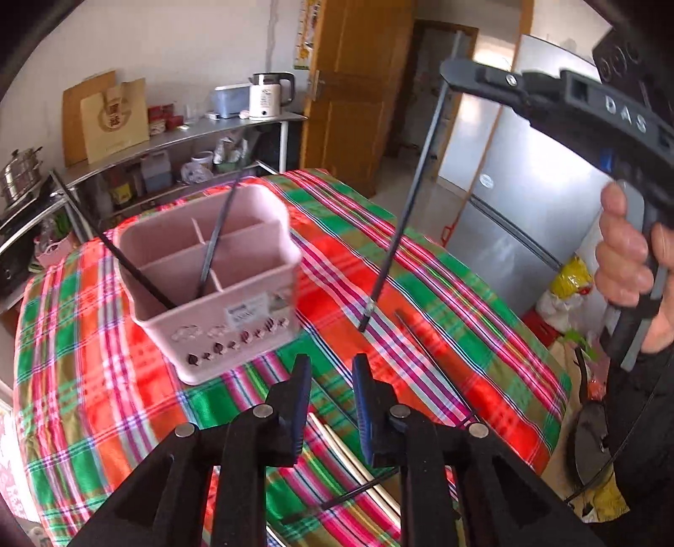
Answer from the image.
### What's the distance to point [133, 402] from the camera position? Measure in cm.
19.3 cm or so.

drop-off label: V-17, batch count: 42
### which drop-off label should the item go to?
It should go to V-17.

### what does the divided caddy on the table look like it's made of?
It looks like moulded plastic.

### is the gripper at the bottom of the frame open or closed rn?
Open, with a gap between the jaws

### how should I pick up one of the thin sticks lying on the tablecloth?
Grip it lightly near the middle so it stays balanced and doesn't bend or roll away.

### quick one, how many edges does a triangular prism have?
Nine edges

